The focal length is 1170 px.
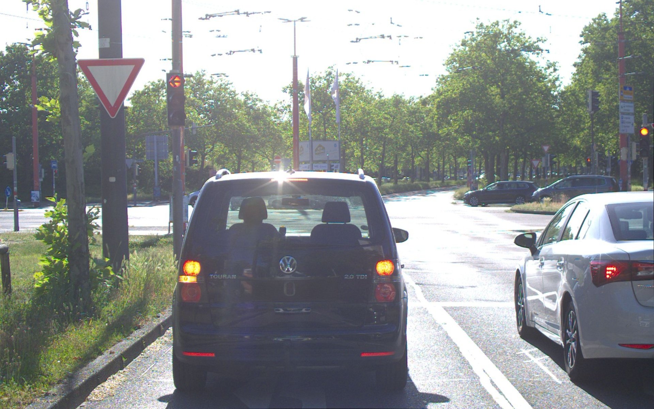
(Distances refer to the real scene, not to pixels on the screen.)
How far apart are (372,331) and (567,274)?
7.33ft

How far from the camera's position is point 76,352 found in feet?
31.0

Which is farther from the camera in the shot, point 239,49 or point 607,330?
point 239,49

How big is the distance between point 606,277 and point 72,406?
12.6 feet

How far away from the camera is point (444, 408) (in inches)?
320

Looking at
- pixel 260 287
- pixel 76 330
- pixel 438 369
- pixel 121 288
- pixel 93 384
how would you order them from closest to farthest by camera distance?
pixel 260 287
pixel 93 384
pixel 438 369
pixel 76 330
pixel 121 288

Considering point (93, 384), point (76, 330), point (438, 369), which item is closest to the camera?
point (93, 384)

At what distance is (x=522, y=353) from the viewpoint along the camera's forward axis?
10611mm

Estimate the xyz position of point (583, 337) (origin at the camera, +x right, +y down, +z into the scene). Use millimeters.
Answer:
(2029, 1064, 9143)

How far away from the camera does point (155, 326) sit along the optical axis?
11.4m

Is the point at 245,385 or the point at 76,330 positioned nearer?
the point at 245,385

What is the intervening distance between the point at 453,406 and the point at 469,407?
0.42 ft

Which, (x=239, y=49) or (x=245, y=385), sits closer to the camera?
(x=245, y=385)

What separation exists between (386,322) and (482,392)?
1.13 m

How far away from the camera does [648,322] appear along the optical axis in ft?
26.5

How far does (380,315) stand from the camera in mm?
8020

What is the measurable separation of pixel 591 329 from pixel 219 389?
2754mm

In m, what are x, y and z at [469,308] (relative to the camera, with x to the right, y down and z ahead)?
(1.81, 1.34, 14.61)

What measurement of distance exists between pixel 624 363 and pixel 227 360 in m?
2.81

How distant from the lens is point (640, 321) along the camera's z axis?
8.15 meters

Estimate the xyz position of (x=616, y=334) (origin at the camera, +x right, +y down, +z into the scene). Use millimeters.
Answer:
(2071, 945, 8277)

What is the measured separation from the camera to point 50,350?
370 inches

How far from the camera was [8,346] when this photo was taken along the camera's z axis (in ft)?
30.6
